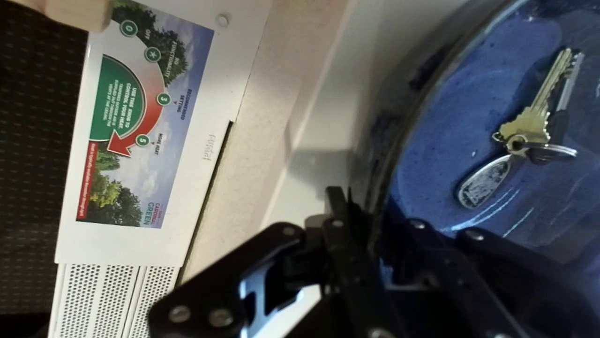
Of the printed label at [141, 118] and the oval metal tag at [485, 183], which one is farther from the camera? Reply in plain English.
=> In terms of distance to the camera, between the oval metal tag at [485, 183] and the printed label at [141, 118] the larger belongs to the printed label.
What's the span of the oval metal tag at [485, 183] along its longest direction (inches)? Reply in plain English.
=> Tip to tip, the oval metal tag at [485, 183] measures about 1.4in.
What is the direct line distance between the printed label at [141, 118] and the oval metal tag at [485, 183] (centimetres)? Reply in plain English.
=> The distance from the printed label at [141, 118] to the oval metal tag at [485, 183] is 27.0cm.
